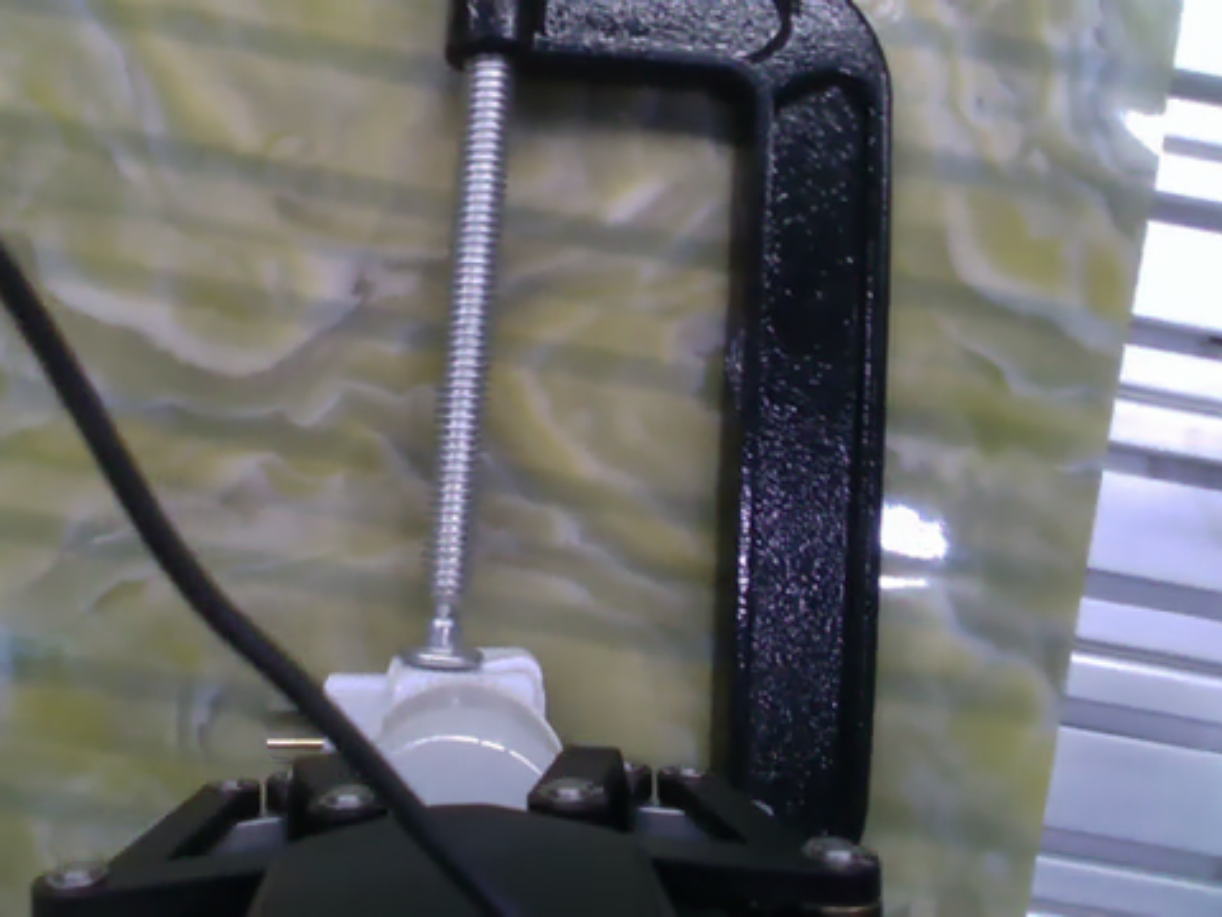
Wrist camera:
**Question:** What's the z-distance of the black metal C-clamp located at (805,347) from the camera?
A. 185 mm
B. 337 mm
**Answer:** B

